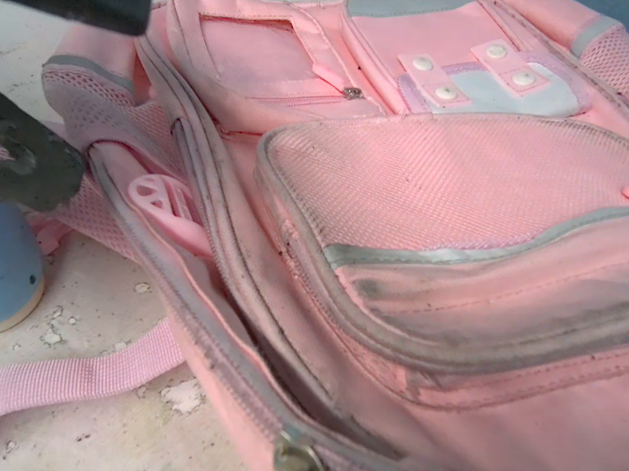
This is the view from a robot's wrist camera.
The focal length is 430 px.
Depth to point x=131, y=155, please. Report lengths in millimetres.
164 millimetres
For this image, determine the depth of point x=155, y=446. Report lengths in millimetres.
180 millimetres
Does point x=277, y=101 or point x=356, y=125 sit farther from the camera?
point x=277, y=101
Camera-to-point x=188, y=83 range (millimetres)?
213 millimetres
Depth reading at point x=191, y=239 (millimetres)?
142 millimetres
Give me the depth of point x=572, y=389. Report lengths in millimetres.
132 millimetres
How far is point x=131, y=155 located from point x=191, y=239 (millimetres)?
47 millimetres
